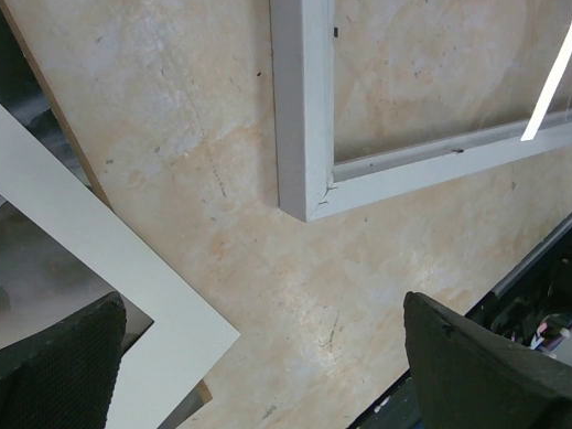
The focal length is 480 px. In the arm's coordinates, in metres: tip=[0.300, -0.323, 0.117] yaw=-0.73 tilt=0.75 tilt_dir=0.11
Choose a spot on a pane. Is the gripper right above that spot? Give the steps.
Pane: pixel (446, 44)
Spot straight below the gripper: (155, 224)
Gap right in the image ≈ 0.190 m
Gap up in the image ≈ 0.087 m
Image right, in the arm's axes = (cos(yaw), sin(yaw)) = (cos(-0.73), sin(-0.73)) = (0.745, -0.667)
Image up, in the arm's axes = (-sin(yaw), cos(yaw)) = (0.667, 0.745)
Move = gap right × image right + gap up × image up = 0.190 × (0.745, -0.667) + 0.087 × (0.667, 0.745) = (0.200, -0.062) m
Goal = tip + move = (0.300, -0.323) + (0.200, -0.062) = (0.500, -0.385) m
Distance to move = √(0.200² + (-0.062)²) = 0.209 m
Lined up (within 0.02 m)? 0.209 ≥ 0.02, so no
